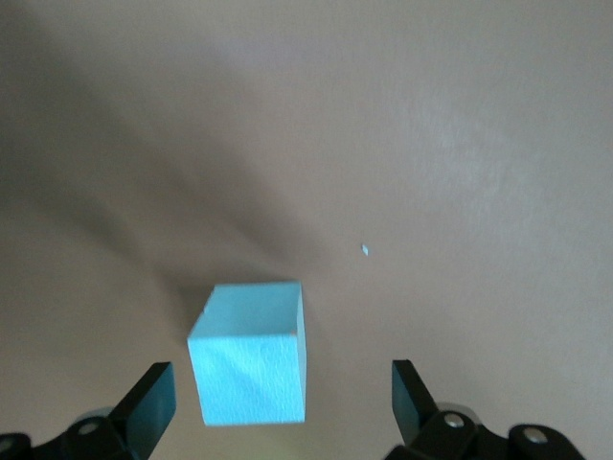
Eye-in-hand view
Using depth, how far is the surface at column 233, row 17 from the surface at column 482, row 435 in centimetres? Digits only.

21.7

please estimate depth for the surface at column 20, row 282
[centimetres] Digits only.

24.7

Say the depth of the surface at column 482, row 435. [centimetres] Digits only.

10.1

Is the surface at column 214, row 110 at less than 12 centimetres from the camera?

nope

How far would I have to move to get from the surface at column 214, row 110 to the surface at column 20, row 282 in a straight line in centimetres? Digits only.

17.7

